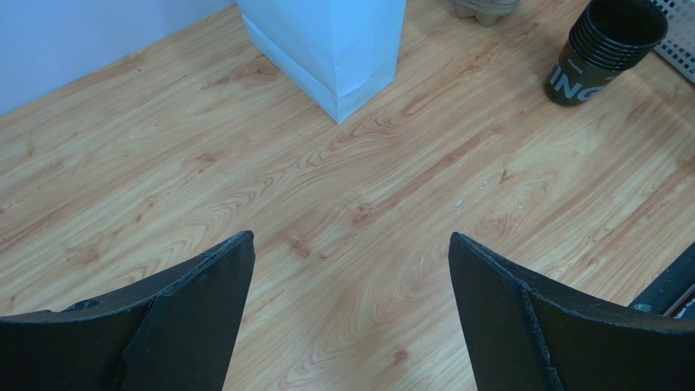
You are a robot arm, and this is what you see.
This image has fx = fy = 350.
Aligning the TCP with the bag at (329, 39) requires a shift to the left.
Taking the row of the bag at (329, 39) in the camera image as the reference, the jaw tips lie below it.
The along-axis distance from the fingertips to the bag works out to 28 cm.
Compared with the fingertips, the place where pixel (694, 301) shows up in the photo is lower.
